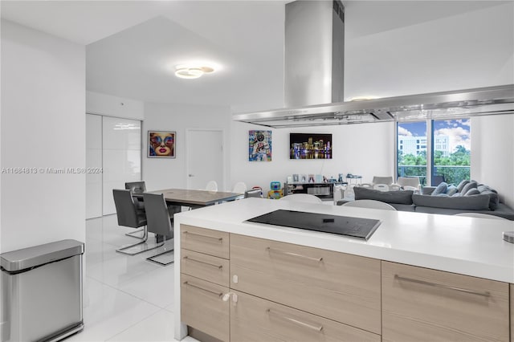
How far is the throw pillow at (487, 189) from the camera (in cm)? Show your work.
Opposite edges: (477, 189), (495, 190)
Physical size ≈ 28.4 cm
Size in the image = √((495 − 477)² + (190 − 189)²) = 18 px
Focal length ≈ 280 px
Distance = focal length × physical size / size in the image = 280 × 28.4 / 18 = 441.8 cm
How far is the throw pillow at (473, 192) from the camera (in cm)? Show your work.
Opposite edges: (464, 194), (480, 192)
Physical size ≈ 22.9 cm
Size in the image = √((480 − 464)² + (194 − 192)²) = 16 px
Distance = focal length × physical size / size in the image = 280 × 22.9 / 16 = 400.8 cm
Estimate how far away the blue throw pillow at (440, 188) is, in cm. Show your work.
Opposite edges: (444, 182), (435, 195)
Physical size ≈ 32.0 cm
Size in the image = √((444 − 435)² + (195 − 182)²) = 16 px
Distance = focal length × physical size / size in the image = 280 × 32.0 / 16 = 560.0 cm
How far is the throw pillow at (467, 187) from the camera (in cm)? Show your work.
Opposite edges: (460, 191), (477, 183)
Physical size ≈ 32.5 cm
Size in the image = √((477 − 460)² + (191 − 183)²) = 19 px
Distance = focal length × physical size / size in the image = 280 × 32.5 / 19 = 478.9 cm
